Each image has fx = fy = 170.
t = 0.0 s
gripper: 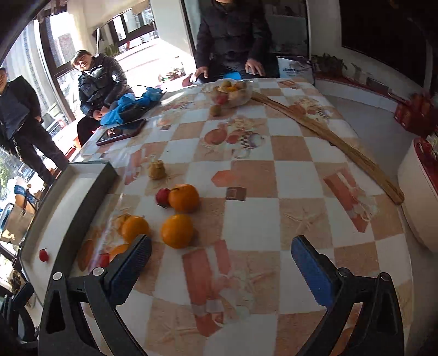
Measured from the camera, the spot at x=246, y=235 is 17.3 cm away.
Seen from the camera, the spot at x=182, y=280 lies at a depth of 15.0 cm.
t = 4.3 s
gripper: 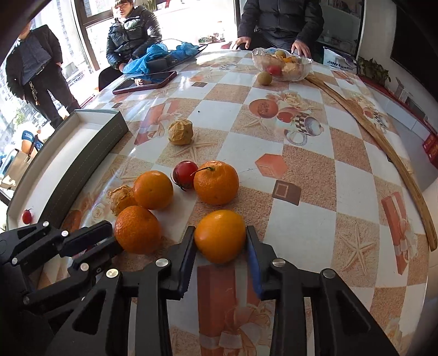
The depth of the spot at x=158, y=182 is 12.4 cm.
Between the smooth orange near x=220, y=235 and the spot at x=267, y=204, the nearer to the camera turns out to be the smooth orange near x=220, y=235.
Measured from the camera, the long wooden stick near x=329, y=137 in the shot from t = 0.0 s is 23.8 cm away.
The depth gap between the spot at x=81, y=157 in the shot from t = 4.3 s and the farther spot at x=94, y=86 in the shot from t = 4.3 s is 106.3 cm.
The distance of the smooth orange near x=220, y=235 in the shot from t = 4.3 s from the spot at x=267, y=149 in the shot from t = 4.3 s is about 11.0 cm.
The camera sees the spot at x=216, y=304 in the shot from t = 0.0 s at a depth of 13.1 cm.
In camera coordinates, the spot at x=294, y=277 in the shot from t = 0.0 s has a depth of 13.5 cm.
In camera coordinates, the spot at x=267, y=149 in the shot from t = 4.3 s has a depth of 17.1 cm.
